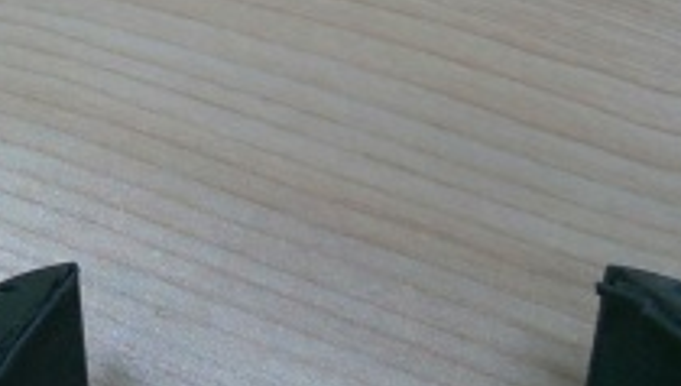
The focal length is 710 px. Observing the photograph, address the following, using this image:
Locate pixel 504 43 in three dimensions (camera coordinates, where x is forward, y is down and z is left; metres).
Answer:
(0.147, -0.029, -0.032)

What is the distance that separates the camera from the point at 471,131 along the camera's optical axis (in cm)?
13.3

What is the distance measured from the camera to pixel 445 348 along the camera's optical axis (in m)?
0.11

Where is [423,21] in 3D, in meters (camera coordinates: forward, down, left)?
(0.149, -0.034, -0.016)

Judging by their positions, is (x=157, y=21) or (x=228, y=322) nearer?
(x=228, y=322)

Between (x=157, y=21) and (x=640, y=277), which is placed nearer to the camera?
(x=640, y=277)

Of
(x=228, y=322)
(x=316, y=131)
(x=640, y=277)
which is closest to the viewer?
(x=640, y=277)

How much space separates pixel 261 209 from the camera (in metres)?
0.12

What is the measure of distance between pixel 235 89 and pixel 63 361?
7.0 centimetres

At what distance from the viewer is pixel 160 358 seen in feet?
0.34

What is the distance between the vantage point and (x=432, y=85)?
13.9 centimetres

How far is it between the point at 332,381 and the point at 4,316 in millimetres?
50

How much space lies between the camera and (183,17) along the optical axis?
0.14m

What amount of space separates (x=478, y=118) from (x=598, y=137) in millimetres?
22

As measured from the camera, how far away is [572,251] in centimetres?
12.1

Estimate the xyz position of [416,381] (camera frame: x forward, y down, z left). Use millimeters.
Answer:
(106, 29, -11)

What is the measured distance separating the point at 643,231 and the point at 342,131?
0.179 feet

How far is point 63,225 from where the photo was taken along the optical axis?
11.5cm

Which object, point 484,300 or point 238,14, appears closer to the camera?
point 484,300

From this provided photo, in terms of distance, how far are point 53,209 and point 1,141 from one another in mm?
19

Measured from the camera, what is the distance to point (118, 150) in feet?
0.41

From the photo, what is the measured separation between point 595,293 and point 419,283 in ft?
0.09

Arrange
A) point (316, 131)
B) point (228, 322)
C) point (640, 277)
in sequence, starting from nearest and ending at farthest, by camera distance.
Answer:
point (640, 277) → point (228, 322) → point (316, 131)
